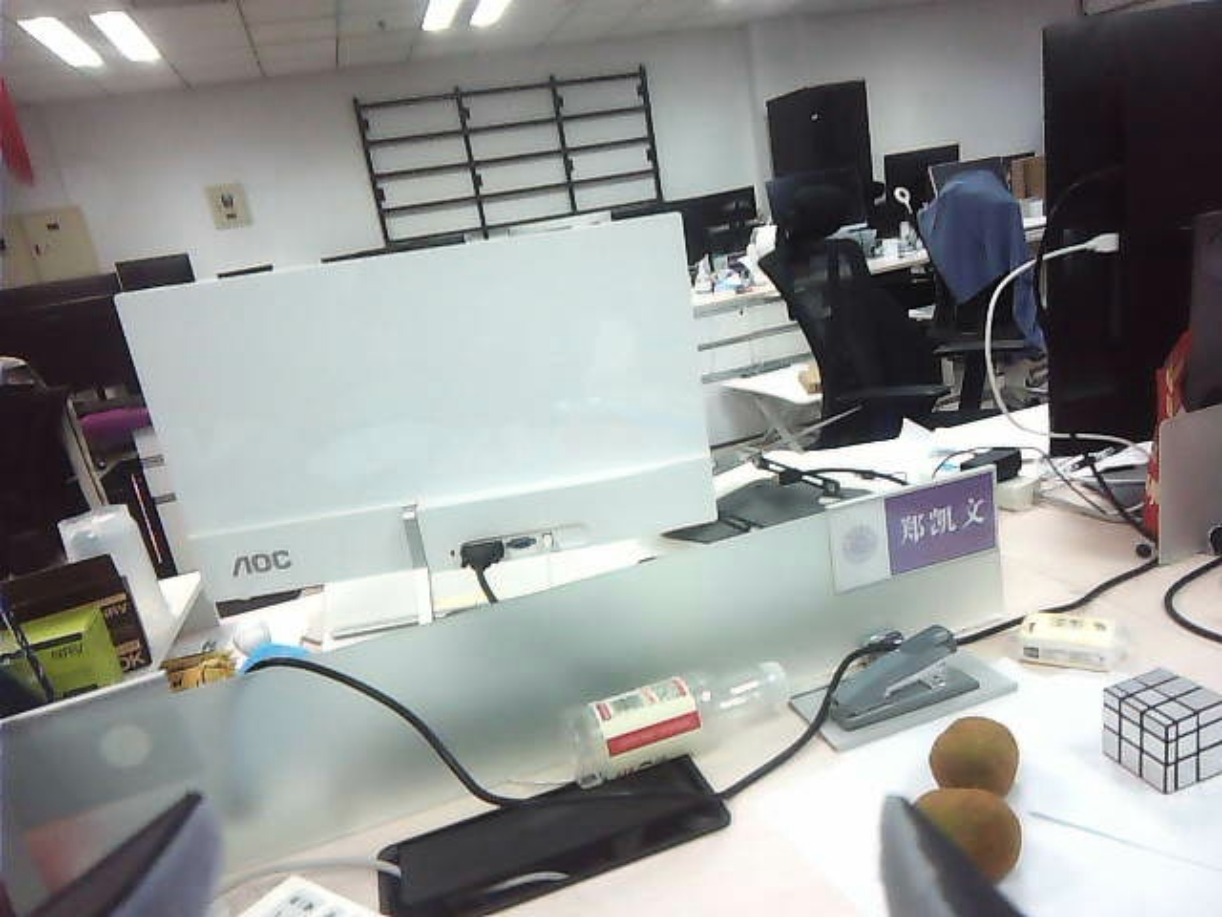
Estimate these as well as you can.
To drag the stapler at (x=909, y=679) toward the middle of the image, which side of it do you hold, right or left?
left
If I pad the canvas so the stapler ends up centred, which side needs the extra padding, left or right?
right
